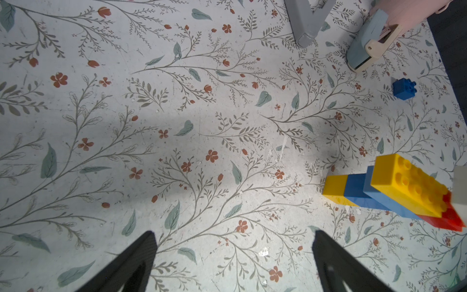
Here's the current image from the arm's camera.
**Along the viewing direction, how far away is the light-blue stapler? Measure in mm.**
Depth: 299 millimeters.

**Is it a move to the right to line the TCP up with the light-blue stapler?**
Yes.

